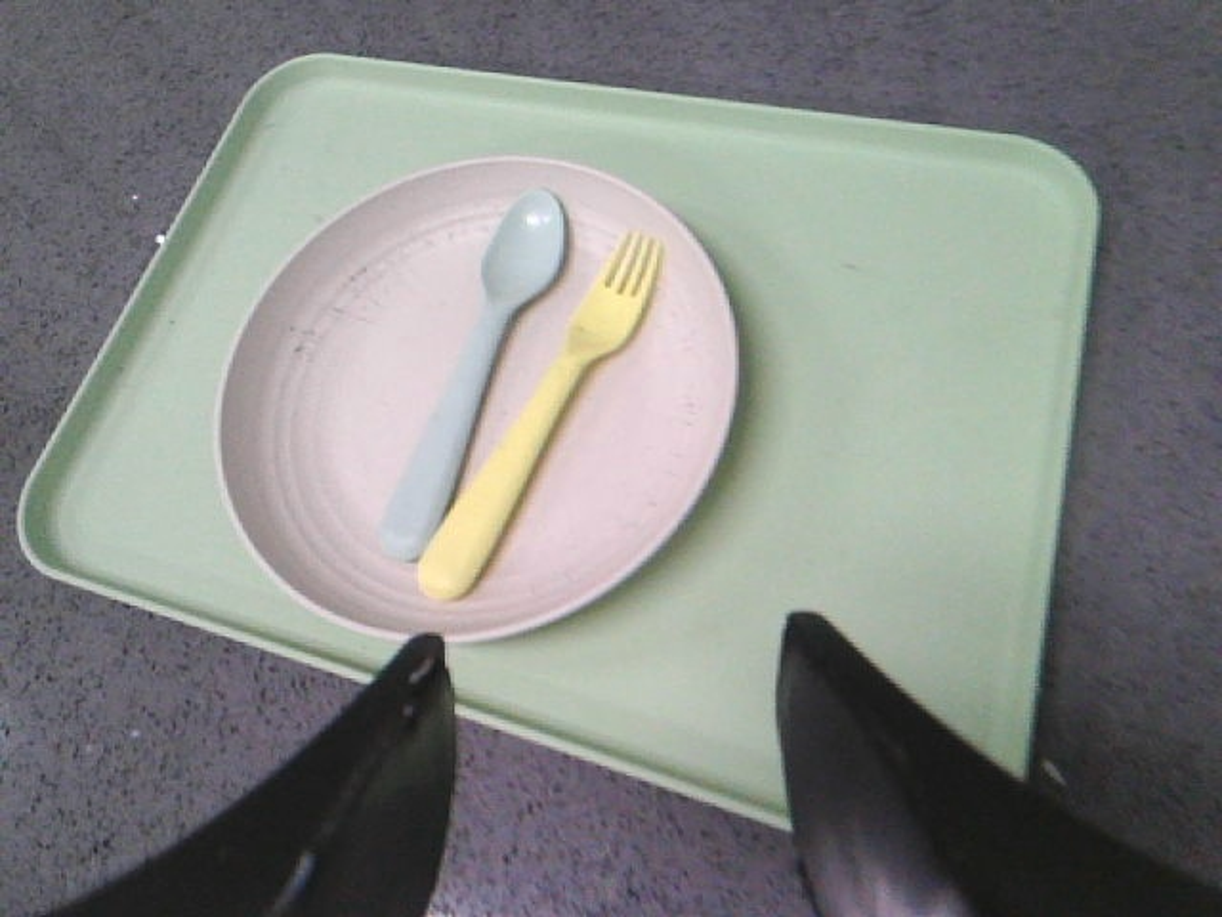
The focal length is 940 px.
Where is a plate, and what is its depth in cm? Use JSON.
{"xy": [631, 480], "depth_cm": 34.7}
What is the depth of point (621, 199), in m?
0.376
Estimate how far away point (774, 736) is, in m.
0.302
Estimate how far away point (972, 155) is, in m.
0.374
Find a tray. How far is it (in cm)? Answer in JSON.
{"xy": [917, 383], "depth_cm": 34.4}
